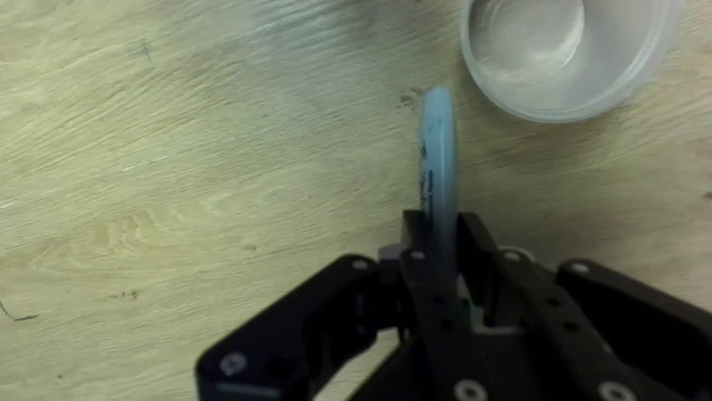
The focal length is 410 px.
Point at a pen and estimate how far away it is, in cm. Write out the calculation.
Pixel: (439, 150)
Endpoints: (436, 87), (439, 245)
Apparent span = sqrt((439 - 436)^2 + (245 - 87)^2) = 158 px
Real span ≈ 6.6 cm
Distance = focal length * real span / apparent span = 410 * 6.6 / 158 = 17.1 cm
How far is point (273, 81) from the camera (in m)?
0.32
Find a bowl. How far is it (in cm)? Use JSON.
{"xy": [611, 50], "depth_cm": 26.4}
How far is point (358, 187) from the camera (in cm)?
34.0
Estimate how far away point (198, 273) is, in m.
0.37
